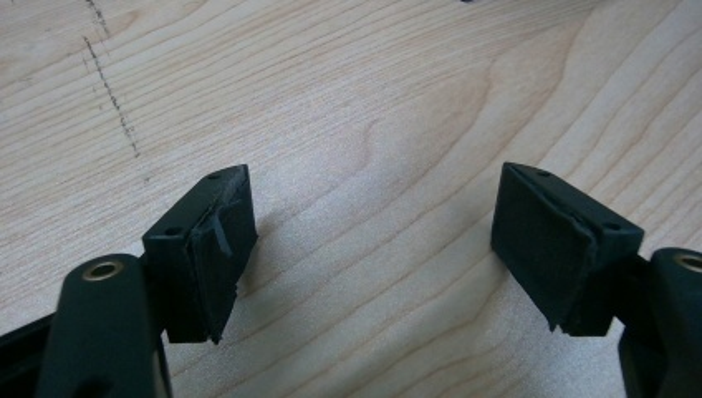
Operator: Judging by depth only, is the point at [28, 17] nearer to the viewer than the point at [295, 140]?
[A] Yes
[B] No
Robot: [B]
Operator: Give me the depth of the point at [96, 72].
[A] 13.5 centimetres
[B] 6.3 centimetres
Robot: [A]
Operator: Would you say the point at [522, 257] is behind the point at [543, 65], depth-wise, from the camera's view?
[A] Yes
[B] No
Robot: [B]
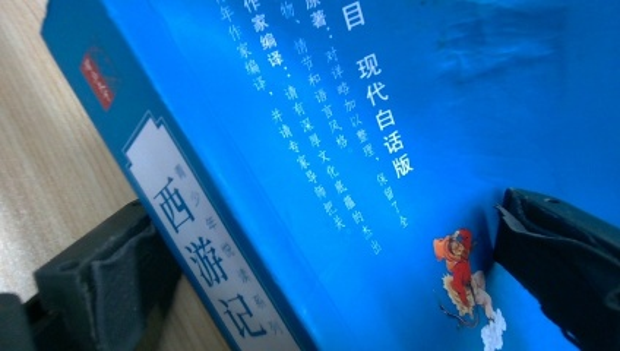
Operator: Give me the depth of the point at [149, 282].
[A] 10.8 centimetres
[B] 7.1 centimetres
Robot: [B]
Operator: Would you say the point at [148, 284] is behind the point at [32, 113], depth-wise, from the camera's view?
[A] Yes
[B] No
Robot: [B]
